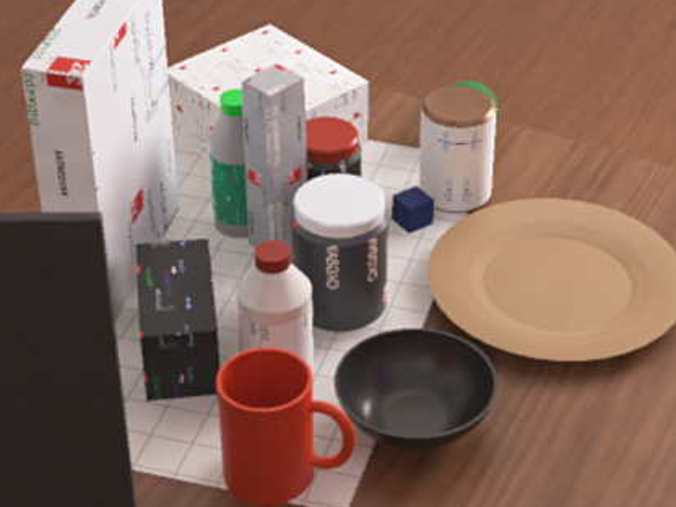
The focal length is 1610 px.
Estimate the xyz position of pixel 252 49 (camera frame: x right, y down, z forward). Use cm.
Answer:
(-9.1, -21.8, 173.3)

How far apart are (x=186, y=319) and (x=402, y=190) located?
35.8 centimetres

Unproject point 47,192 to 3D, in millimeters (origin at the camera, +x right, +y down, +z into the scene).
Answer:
(-250, -53, 1413)

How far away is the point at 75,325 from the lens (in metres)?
0.96

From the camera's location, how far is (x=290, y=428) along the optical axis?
126.8 centimetres

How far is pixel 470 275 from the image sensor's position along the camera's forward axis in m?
1.54

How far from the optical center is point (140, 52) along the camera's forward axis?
145.3 cm

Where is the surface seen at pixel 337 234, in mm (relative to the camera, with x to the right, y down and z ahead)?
(-1, -16, 1412)

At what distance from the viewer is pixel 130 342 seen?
1475 mm

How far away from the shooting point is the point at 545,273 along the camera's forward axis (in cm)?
154.3

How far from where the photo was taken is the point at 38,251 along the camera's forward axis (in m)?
0.92

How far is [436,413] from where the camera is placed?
139.0 centimetres

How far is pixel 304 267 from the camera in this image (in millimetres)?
1446
